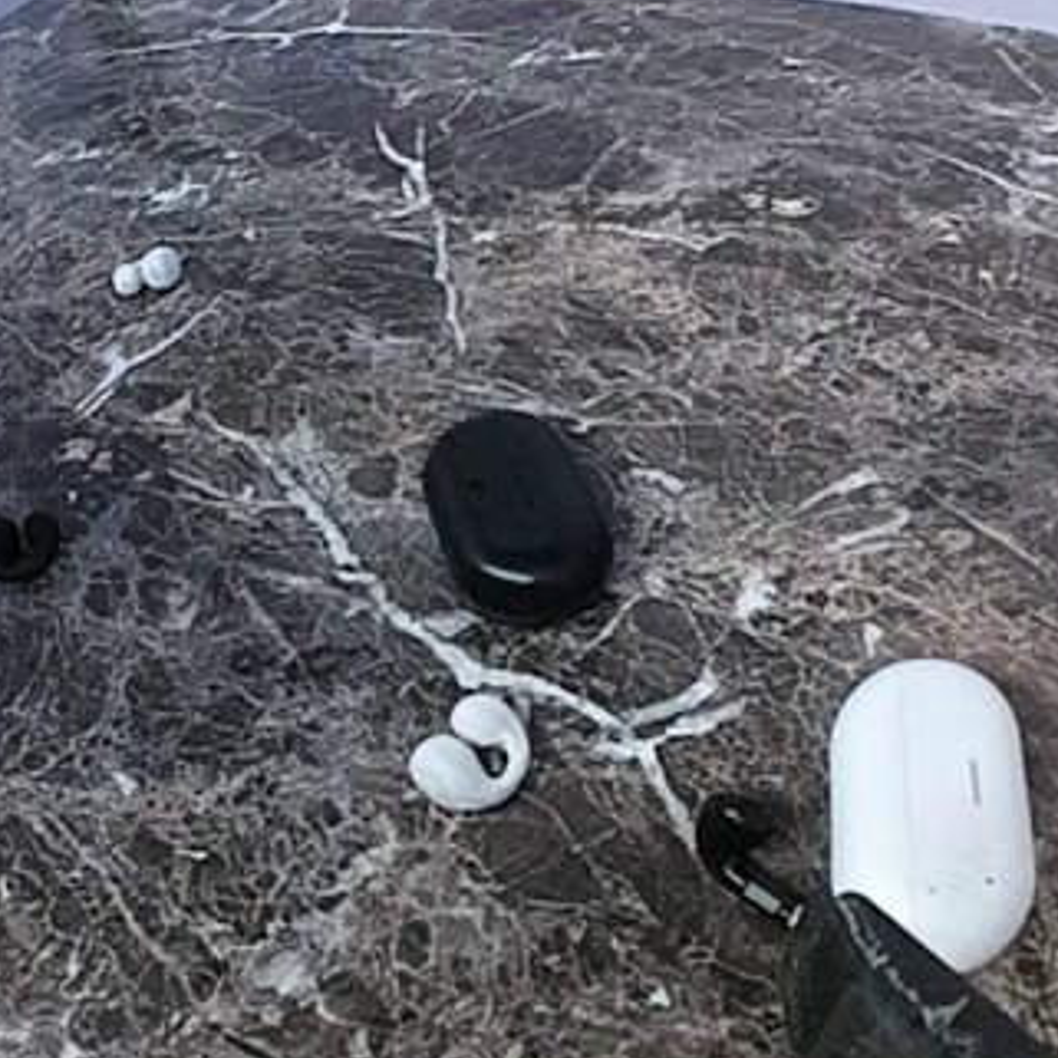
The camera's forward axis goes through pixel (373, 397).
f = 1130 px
### Give the tiny white earbud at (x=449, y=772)'s coordinates in the camera frame, in cm, with axes x right, y down, z forward.
(1.7, 7.9, 23.1)

